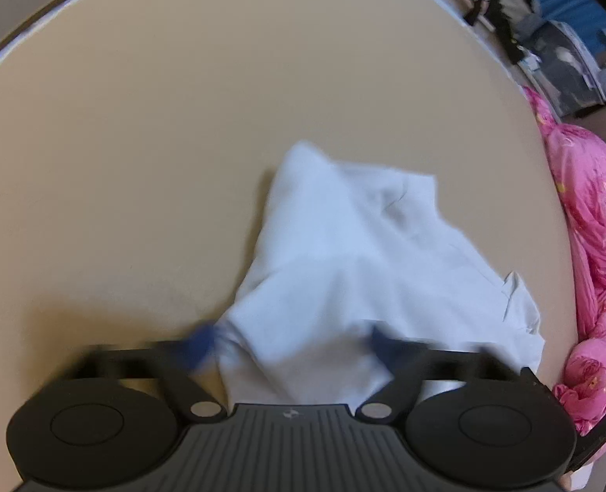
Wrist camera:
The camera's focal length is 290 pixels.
How far away does the spot at (207, 102) sit from the point where this was shot?
[1] 389 millimetres
[2] 233 millimetres
[3] 139 millimetres
2
More than 100 millimetres between the camera and the spot at (316, 7)?
[1] Yes
[2] No
1
Can you tell how far the spot at (499, 179) is from the camera?
[1] 243 millimetres
[2] 468 millimetres
2
Estimate the camera's range to the spot at (96, 407).
[1] 102 millimetres
[2] 50 millimetres
2
Measure the spot at (57, 336) to the spot at (316, 7), straight line.
[1] 783 millimetres
[2] 1138 millimetres
[3] 539 millimetres
3
What's the z-distance of the spot at (57, 336) from the camera?
[1] 568 millimetres
[2] 133 millimetres
[3] 275 millimetres
2
